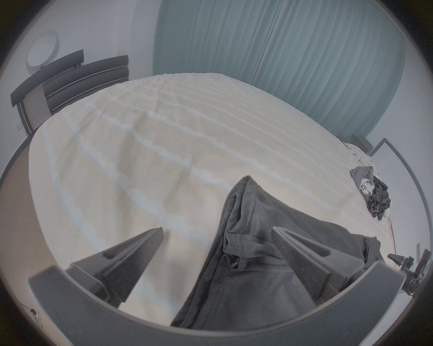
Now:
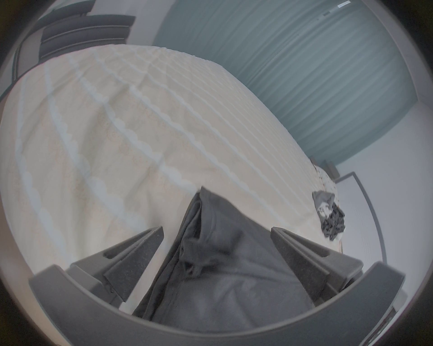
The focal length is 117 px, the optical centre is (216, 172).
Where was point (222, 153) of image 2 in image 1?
[246, 148]
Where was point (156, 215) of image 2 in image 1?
[194, 213]
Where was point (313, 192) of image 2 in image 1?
[351, 171]
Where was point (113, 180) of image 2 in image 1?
[151, 189]
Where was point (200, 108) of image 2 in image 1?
[215, 115]
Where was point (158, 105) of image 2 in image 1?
[177, 121]
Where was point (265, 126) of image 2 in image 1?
[282, 116]
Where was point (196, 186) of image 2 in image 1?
[229, 182]
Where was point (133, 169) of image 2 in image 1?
[167, 176]
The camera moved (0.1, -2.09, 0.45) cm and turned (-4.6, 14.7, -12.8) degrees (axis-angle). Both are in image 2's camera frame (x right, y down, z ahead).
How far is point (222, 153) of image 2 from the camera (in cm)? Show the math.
In image 1: (246, 148)
Lens distortion: small
Without the rotation = (246, 148) rotated by (4.6, -14.7, 12.8) degrees = (221, 143)
Shift in y = 143 - 153 = -10 px
Pixels from centre = 143 - 172 = -29 px
Depth = (focal length · move down - pixels from centre · move ahead) / shift = (117 · (-2.09) - (-29) · 0.45) / (-10) = (-244.53 - (-13.05)) / (-10) = -231.48 / (-10) = 23.1 cm
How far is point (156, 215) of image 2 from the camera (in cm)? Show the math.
In image 1: (194, 213)
Lens distortion: too large to triangulate
Depth by eye ≈ 12.0 cm
